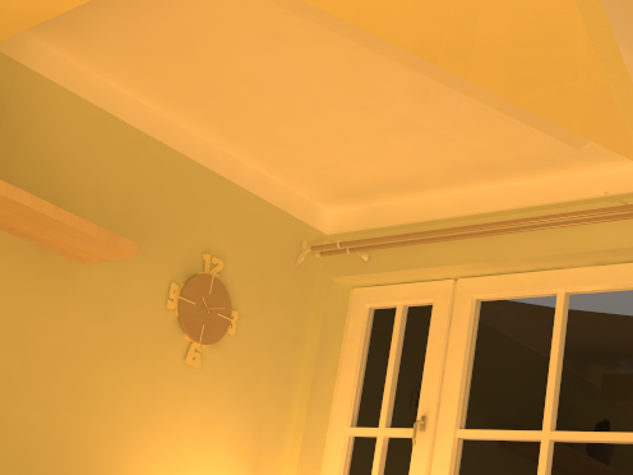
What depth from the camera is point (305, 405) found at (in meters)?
4.57

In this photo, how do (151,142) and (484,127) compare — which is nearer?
(484,127)

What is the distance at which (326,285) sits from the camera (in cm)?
474

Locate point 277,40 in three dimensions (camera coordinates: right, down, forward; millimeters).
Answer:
(-123, -611, 3546)

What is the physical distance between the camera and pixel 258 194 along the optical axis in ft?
14.9

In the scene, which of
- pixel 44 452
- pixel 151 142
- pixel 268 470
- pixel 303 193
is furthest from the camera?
pixel 303 193

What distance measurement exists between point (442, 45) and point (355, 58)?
677 mm

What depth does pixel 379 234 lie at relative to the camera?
183 inches

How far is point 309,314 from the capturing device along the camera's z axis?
15.4 feet

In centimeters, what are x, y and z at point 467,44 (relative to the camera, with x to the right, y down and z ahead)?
(38, -49, 291)

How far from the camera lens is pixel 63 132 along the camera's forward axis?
3846mm

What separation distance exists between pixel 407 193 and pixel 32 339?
64.7 inches

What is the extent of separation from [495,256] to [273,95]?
1.03m

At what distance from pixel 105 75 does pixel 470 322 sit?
1648 mm

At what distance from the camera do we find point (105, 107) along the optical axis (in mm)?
3999

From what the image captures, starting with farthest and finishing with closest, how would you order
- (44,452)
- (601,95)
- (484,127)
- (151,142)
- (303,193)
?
(303,193)
(151,142)
(484,127)
(44,452)
(601,95)

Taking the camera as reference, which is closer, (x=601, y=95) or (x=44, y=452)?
(x=601, y=95)

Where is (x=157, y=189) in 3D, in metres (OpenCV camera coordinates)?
(-0.58, -0.18, 4.15)

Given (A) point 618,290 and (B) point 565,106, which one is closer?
(B) point 565,106

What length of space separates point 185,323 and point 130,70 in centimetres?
94

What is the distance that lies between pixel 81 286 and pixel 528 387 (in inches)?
64.5

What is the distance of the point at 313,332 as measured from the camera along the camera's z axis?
4.69m

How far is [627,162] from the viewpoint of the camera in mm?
3974
